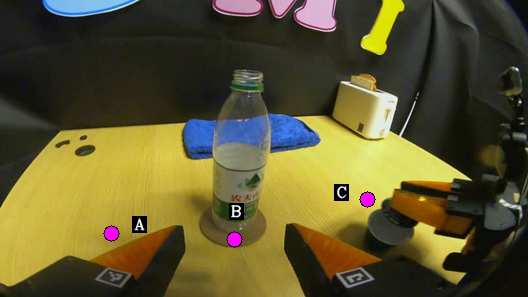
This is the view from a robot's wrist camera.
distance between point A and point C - 45.6 centimeters.
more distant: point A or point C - Point C.
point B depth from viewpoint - 26.6 centimeters.
